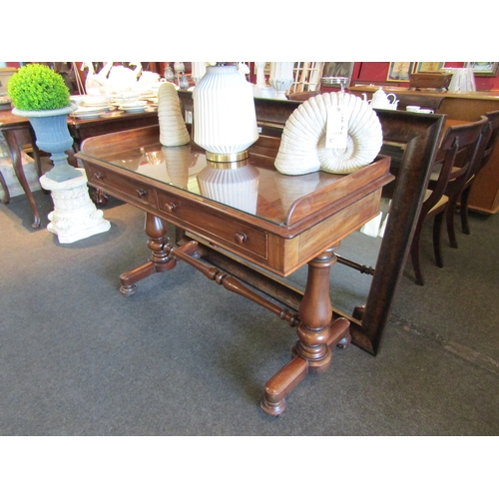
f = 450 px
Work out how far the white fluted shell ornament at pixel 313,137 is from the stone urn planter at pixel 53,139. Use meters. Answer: 1.81 m
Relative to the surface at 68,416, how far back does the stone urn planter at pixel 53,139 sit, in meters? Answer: 0.92 m
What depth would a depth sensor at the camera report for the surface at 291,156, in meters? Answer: 1.54 m
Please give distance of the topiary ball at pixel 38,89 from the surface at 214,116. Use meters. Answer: 1.37 m
